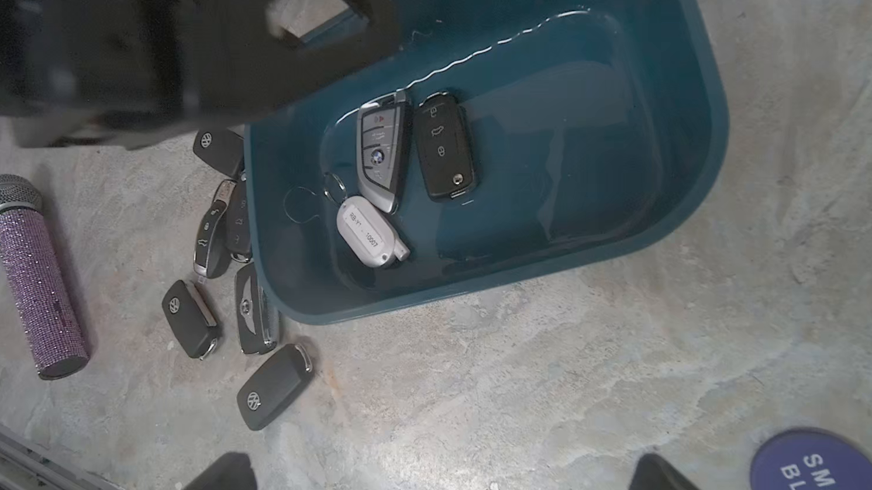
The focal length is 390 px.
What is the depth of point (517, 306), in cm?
24.0
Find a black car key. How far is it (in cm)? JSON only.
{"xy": [445, 145], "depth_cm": 25.1}
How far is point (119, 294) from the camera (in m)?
0.404
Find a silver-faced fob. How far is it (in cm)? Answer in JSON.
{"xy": [381, 154], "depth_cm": 27.3}
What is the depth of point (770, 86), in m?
0.201
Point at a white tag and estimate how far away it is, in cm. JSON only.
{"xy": [368, 231], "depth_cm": 27.0}
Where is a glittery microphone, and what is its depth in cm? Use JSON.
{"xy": [35, 273], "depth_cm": 41.4}
